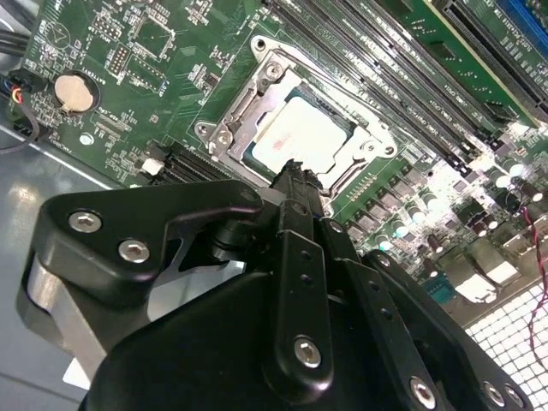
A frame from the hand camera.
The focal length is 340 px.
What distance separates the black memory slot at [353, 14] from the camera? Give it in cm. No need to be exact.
around 16 centimetres
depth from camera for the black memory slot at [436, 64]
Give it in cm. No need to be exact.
around 17 centimetres
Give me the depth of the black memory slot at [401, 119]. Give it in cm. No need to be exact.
around 19 centimetres
